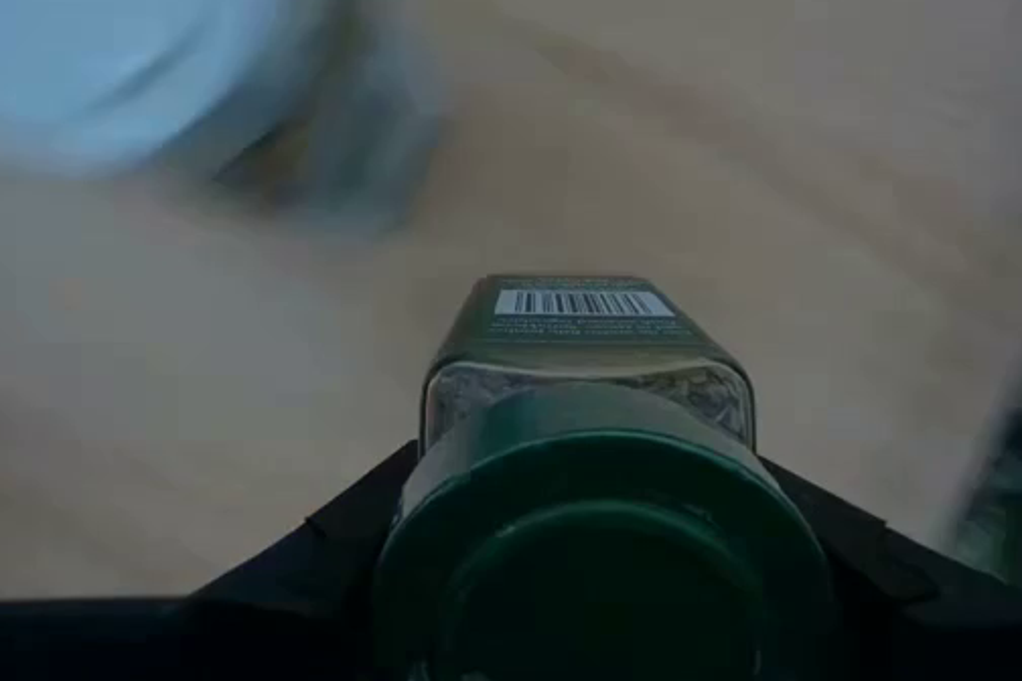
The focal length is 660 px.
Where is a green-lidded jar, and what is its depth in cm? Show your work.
Pixel: (589, 491)
Edge pixels: (402, 495), (785, 495)
Apparent span = 785 - 402 = 383 px
Physical span ~ 3.7 cm
Distance from the camera = focal length * physical span / apparent span = 660 * 3.7 / 383 = 6.4 cm
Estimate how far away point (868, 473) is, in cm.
18.1
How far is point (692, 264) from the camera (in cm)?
17.5
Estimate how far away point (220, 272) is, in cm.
32.8
